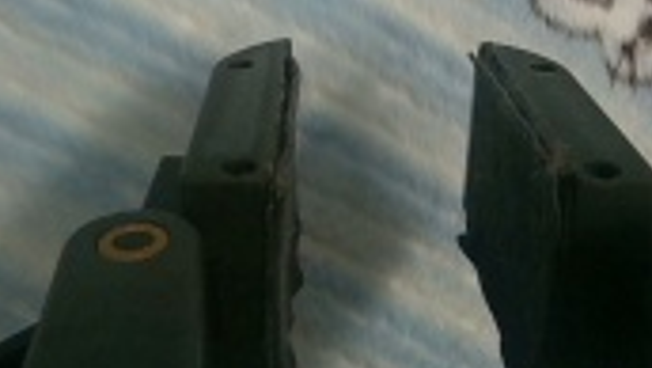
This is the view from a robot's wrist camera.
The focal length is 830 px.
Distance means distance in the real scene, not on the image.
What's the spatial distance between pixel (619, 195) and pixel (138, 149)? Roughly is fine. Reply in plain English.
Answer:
My estimate is 7 cm.
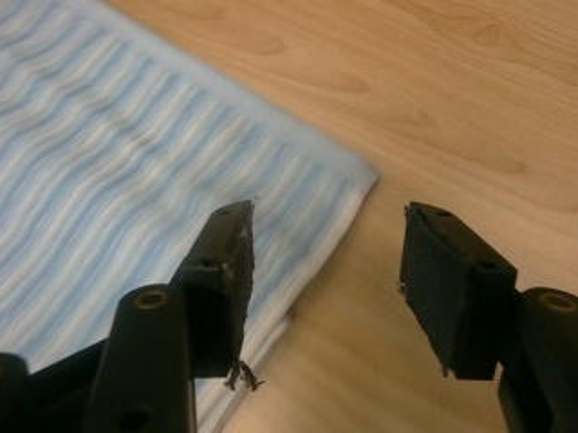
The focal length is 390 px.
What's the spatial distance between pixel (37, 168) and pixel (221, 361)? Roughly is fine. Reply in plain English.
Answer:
My estimate is 17 cm.
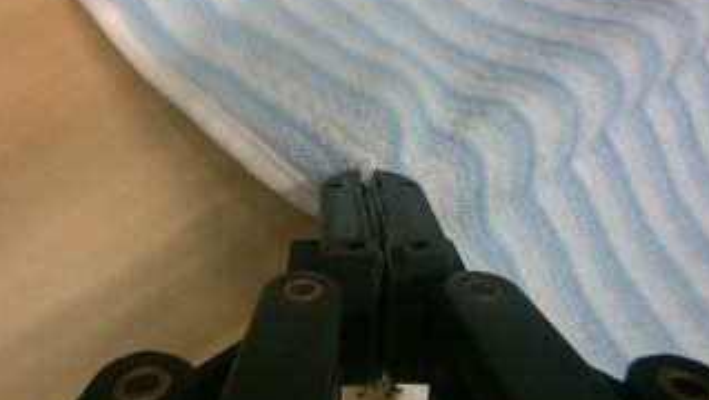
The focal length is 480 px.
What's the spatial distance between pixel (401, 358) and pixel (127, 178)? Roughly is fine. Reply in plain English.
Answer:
My estimate is 10 cm.
